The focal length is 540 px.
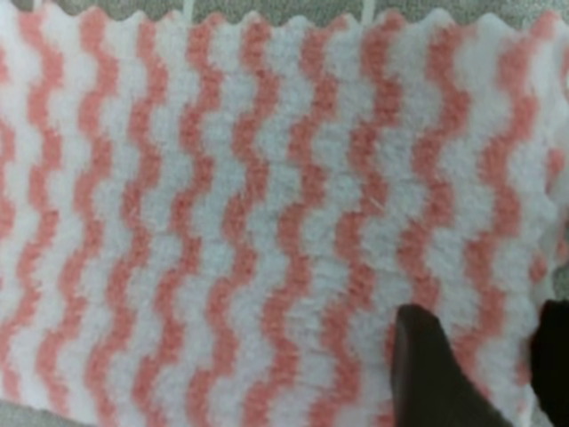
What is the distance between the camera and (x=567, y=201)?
130mm

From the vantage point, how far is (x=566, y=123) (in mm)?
131

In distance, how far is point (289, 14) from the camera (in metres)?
0.15

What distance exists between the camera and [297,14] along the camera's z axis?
147mm
